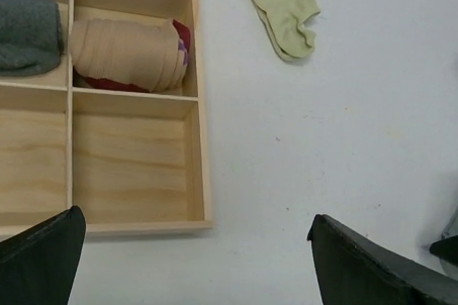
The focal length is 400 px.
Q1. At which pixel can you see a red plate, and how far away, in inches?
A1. There isn't a red plate in this view.

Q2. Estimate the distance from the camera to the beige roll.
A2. Around 12.8 inches

